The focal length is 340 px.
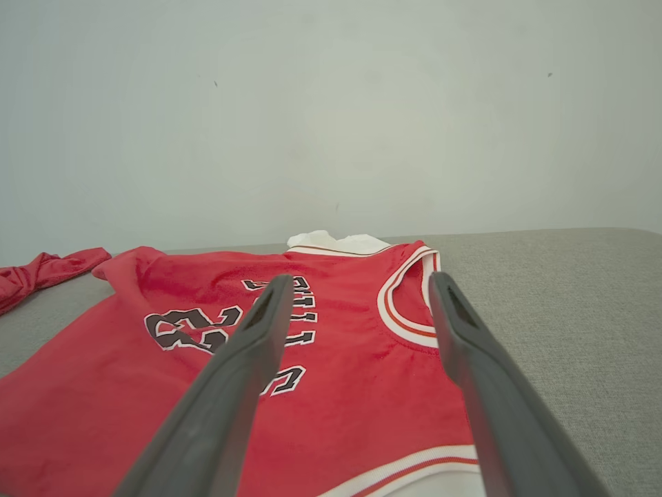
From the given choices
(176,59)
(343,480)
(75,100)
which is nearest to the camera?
(343,480)

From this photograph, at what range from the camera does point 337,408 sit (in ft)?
0.734

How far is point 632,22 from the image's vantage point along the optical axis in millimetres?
476

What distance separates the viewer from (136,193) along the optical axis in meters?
0.785

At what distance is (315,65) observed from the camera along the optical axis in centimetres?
60.7

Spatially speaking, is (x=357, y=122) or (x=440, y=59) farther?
(x=357, y=122)

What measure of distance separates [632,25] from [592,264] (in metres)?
0.428

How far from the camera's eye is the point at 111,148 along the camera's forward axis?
75.7cm

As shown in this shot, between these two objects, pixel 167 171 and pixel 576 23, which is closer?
pixel 576 23

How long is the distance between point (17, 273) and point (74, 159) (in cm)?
39.1

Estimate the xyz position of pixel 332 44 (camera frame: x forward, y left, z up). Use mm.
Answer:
(589, -5, 338)

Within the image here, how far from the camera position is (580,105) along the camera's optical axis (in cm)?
53.2

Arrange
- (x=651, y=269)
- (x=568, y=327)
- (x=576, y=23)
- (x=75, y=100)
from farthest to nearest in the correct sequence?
(x=75, y=100) > (x=576, y=23) > (x=651, y=269) > (x=568, y=327)

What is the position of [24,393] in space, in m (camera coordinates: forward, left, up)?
(0.300, 0.260, -0.123)

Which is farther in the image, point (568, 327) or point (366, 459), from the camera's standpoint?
point (568, 327)

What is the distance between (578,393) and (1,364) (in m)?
0.511

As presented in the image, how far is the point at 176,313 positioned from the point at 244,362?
31.6cm

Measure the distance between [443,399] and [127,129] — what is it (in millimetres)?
781

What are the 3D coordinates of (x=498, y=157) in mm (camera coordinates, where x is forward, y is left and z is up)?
(593, -301, 165)

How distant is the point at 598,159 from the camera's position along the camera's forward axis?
0.553 meters

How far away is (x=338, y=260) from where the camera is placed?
1.328 ft

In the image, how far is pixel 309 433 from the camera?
0.704 feet

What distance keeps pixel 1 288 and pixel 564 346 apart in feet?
2.064
